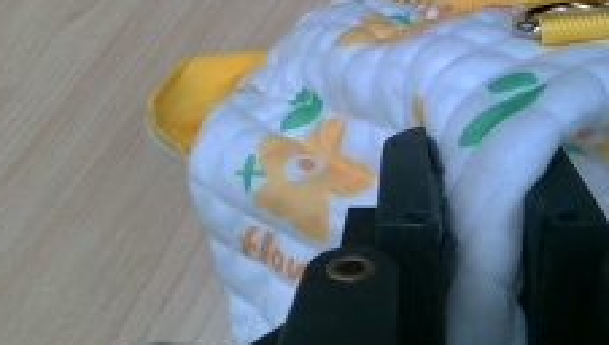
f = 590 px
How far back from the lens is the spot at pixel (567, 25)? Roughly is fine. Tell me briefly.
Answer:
Looks like 11 centimetres.
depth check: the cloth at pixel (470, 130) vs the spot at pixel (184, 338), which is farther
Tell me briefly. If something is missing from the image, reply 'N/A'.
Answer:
I'd go with the spot at pixel (184, 338).
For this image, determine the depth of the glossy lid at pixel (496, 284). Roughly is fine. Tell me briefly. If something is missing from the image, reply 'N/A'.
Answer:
N/A
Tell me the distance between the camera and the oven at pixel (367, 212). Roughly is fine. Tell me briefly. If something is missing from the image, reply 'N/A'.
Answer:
N/A
